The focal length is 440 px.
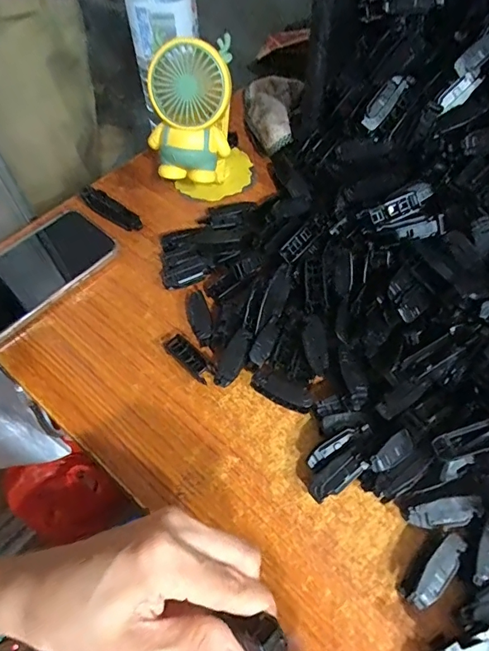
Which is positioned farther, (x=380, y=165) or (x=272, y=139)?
(x=272, y=139)

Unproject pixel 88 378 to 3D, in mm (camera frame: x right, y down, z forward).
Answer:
(-125, 42, 348)

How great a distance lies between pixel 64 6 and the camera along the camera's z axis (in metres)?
0.613

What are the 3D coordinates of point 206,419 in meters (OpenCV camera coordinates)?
(-0.029, 0.072, 0.331)

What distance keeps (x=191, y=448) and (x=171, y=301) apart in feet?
0.444

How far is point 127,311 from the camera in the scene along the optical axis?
38.7cm

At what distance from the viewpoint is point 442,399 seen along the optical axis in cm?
29.1

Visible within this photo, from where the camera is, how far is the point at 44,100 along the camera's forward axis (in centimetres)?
58.8

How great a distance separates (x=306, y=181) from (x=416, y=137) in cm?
10.3

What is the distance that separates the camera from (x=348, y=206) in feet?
1.262

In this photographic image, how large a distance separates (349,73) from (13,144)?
0.447 metres

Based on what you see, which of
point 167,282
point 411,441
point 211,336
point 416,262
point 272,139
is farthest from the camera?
point 272,139

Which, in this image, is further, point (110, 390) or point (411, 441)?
point (110, 390)

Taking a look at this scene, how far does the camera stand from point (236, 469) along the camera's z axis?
1.017 feet

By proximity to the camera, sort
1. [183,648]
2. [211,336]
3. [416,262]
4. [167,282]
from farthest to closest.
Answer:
[167,282], [211,336], [416,262], [183,648]

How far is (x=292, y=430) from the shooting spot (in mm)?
325

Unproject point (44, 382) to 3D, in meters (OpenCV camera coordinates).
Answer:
(-0.160, 0.046, 0.349)

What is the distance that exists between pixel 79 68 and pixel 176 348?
0.559 m

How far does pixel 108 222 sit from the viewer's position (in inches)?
17.76

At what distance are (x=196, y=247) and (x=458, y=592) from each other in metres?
0.319

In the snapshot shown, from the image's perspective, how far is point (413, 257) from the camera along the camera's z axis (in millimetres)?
323

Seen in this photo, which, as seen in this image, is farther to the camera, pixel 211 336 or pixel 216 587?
pixel 211 336

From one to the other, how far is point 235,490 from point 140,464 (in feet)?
0.236
